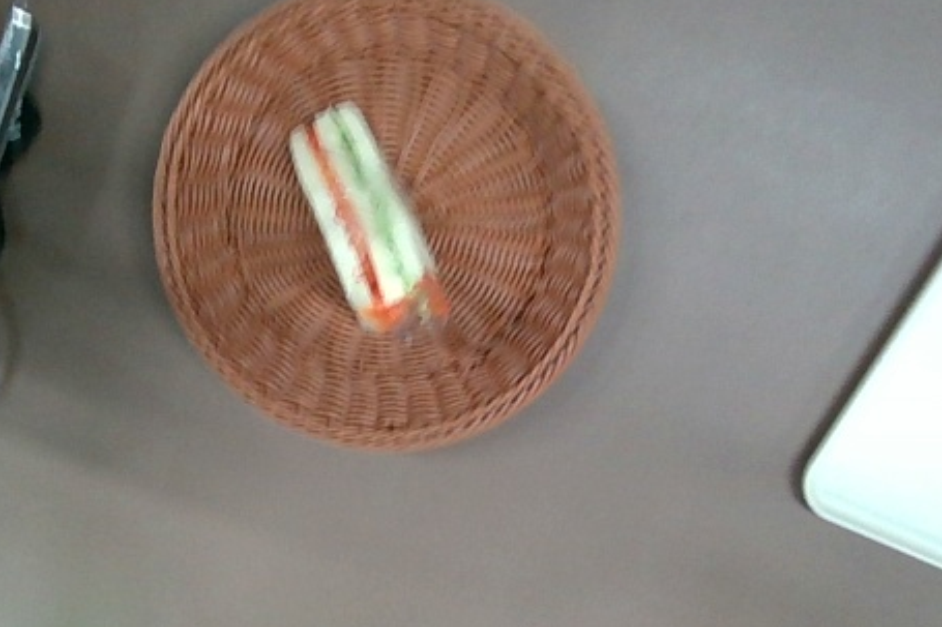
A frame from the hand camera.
Comparing the basket at 243,303 and the sandwich at 369,228, the physically smaller object is the sandwich.
Going from the sandwich at 369,228 to the basket at 243,303 in camera left/right, up/down and forward/back terms: 9.1 cm to the left, 3.2 cm down and 10.5 cm forward.
